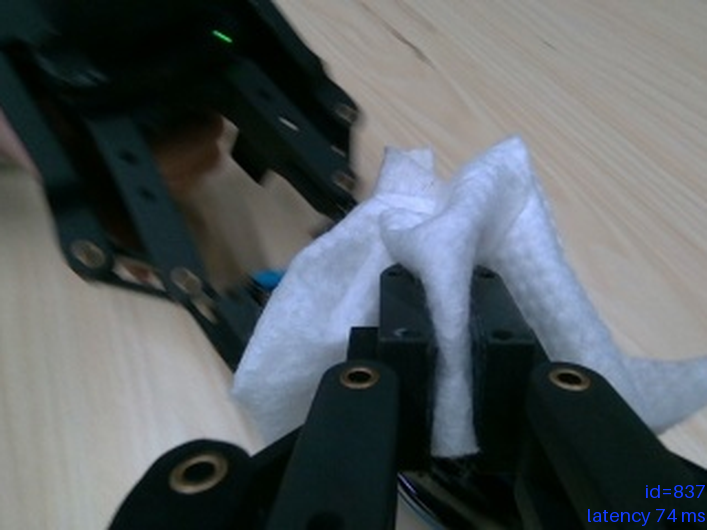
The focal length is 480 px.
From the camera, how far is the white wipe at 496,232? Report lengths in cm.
10.5 centimeters

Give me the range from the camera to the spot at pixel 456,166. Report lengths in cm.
24.4 centimeters

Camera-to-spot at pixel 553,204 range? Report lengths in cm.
22.4 centimeters

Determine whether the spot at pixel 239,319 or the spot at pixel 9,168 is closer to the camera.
the spot at pixel 239,319

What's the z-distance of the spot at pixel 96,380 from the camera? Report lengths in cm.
18.6 centimeters

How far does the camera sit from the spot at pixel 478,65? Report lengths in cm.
29.9 centimeters

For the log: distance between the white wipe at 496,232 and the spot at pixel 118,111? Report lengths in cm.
9.9 centimeters

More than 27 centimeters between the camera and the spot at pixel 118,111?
nope

